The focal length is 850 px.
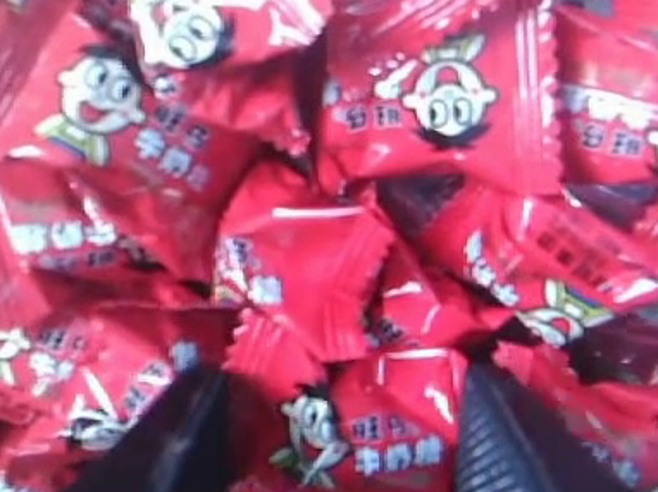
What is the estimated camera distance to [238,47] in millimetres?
110

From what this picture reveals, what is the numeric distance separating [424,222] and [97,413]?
57 millimetres

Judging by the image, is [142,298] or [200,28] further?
[142,298]

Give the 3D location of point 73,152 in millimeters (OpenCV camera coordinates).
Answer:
(-35, -13, 116)

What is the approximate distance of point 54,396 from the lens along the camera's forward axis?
0.420 feet

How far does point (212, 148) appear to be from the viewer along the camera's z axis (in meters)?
0.12

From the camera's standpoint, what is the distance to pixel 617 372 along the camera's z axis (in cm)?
13.5

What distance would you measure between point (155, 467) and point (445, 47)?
68 mm

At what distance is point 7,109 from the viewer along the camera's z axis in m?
0.12

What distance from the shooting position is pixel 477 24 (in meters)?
0.12

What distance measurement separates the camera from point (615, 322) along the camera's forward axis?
0.434 feet

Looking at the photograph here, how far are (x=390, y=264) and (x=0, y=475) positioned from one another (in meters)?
0.07

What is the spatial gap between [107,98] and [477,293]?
6.3 cm

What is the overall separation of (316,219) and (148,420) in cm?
3.8

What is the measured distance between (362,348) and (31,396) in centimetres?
5.0

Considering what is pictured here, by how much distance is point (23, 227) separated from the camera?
0.415 ft

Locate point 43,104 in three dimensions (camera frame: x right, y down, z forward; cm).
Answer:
(-3.9, -2.0, 11.7)

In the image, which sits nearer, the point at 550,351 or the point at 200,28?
the point at 200,28

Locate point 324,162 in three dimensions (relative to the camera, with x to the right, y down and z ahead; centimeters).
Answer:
(-0.1, -1.3, 12.7)

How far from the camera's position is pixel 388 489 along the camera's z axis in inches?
5.12
